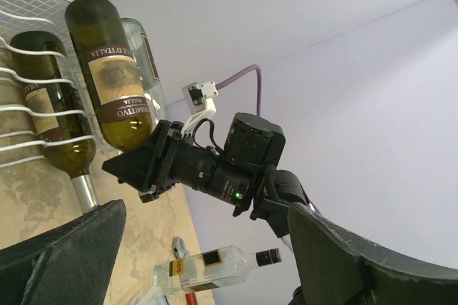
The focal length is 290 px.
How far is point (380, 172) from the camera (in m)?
0.82
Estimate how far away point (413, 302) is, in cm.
5.5
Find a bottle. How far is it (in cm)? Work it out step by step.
Location: (108, 64)
Edge pixels: (85, 80), (135, 64)
Apparent span = sqrt((135 - 85)^2 + (80 - 64)^2) = 52 px
Physical span: about 7.1 cm
Depth = focal length * physical span / apparent span = 290 * 7.1 / 52 = 39.6 cm
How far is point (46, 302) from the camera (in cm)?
7.9
